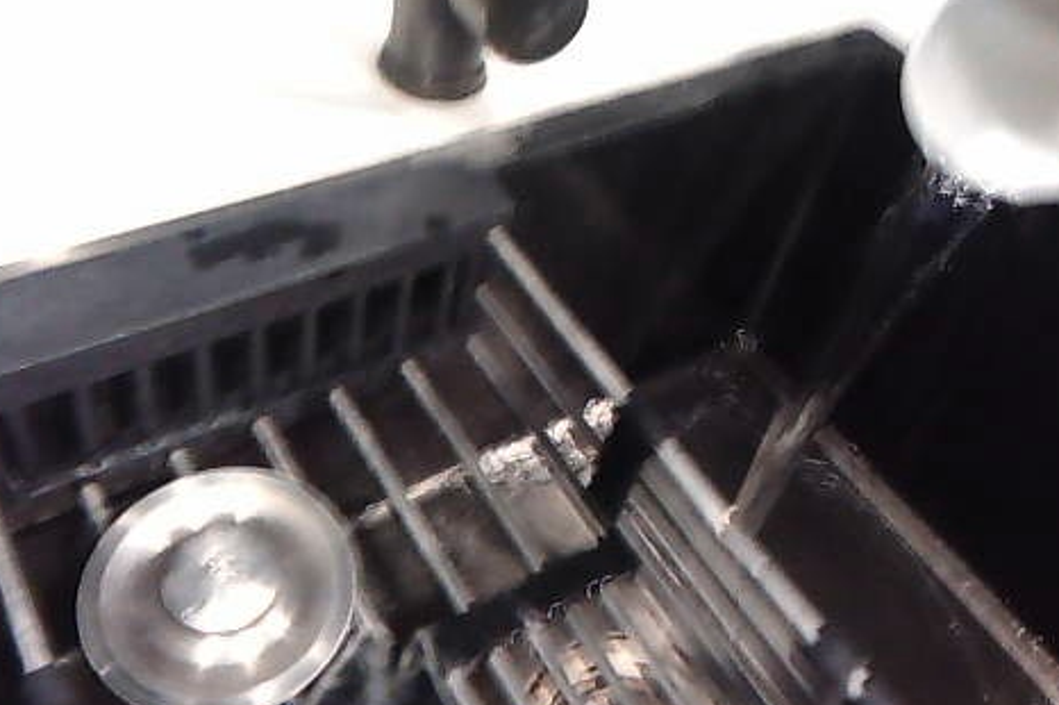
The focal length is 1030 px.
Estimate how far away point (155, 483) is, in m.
0.38
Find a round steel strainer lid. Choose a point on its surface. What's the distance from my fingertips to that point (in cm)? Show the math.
Where the fingertips would meet: at (393, 677), depth ≈ 9.5 cm
Round steel strainer lid: at (214, 601), depth ≈ 32.5 cm
Ahead = object depth − fingertip depth = 32.5 − 9.5 = 23.0 cm
Right of the fingertips ≈ -7.9 cm
Down from the fingertips ≈ 6.8 cm
Total distance = √(ahead² + right² + down²) = √(23.0² + (-7.9)² + 6.8²) = 25.3 cm
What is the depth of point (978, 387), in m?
0.51
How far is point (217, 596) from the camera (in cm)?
32.6
